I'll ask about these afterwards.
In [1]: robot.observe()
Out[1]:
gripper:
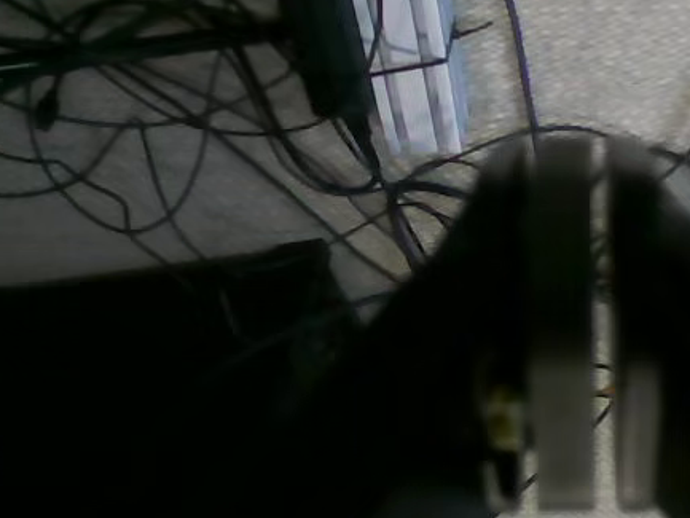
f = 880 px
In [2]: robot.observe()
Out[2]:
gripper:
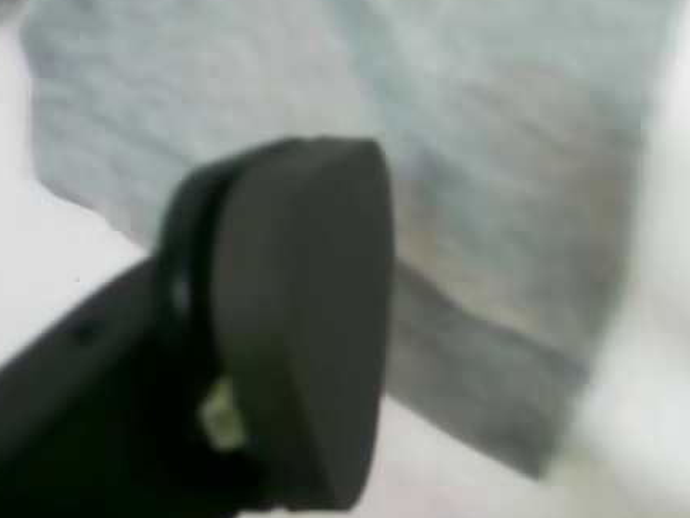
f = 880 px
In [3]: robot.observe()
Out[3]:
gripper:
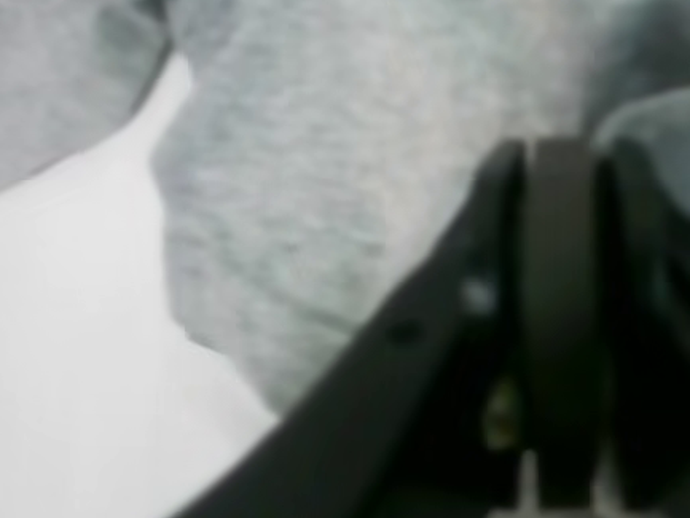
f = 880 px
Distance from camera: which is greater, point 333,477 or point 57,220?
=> point 57,220
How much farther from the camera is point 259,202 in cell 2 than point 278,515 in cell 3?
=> 2.1 centimeters
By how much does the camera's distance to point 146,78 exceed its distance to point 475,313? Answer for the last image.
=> approximately 13.4 centimeters
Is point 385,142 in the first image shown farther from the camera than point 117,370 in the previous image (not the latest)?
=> yes
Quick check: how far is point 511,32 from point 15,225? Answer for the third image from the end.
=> approximately 47.7 centimeters
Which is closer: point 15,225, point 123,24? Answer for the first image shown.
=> point 123,24
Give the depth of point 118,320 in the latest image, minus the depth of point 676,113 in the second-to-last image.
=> 11.5 centimeters
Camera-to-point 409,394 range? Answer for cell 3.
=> approximately 7.6 centimeters
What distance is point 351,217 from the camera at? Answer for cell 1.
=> approximately 79.9 centimeters
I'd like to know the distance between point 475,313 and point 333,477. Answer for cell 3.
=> approximately 2.3 centimeters
